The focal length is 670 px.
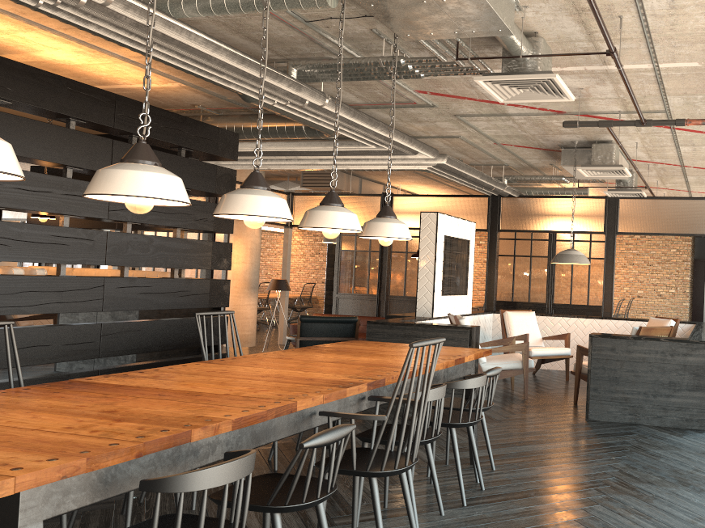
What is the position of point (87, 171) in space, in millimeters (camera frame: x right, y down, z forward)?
(-2102, -766, 6451)

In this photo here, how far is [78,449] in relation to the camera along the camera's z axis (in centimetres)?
216

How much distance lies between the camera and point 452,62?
501cm

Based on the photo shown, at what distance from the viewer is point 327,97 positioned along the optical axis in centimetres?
588

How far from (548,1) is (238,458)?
3323mm

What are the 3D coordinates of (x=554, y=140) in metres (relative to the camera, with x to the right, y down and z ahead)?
(2.46, -1.56, 8.10)

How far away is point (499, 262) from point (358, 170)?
364 centimetres

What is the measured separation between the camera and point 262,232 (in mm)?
19212

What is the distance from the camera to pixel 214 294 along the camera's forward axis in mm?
7541

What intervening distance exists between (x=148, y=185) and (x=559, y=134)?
601 cm

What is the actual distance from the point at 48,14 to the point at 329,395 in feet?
10.2

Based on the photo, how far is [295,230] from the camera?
1873 centimetres

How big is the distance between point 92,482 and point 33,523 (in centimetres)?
17

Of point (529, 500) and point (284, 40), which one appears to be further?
point (284, 40)

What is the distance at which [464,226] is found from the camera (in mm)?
9016

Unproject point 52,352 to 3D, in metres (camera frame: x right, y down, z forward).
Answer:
(-2.21, 0.68, 6.07)

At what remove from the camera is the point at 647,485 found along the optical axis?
4.06 m

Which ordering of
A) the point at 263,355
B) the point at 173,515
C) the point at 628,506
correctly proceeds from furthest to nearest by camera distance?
the point at 263,355 → the point at 628,506 → the point at 173,515

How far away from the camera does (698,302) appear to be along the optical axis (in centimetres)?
1567

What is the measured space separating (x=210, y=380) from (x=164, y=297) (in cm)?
371

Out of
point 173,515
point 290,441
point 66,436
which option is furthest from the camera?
point 290,441

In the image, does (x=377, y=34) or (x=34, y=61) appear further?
(x=34, y=61)
